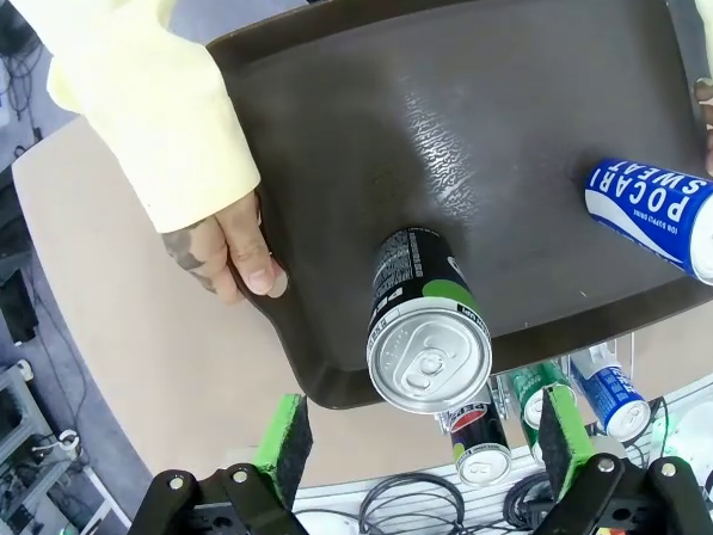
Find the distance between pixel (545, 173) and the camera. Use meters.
0.283
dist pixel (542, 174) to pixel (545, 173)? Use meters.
0.002
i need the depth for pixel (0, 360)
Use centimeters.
176.3
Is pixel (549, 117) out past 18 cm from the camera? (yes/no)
Yes
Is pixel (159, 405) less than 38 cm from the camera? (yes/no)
No
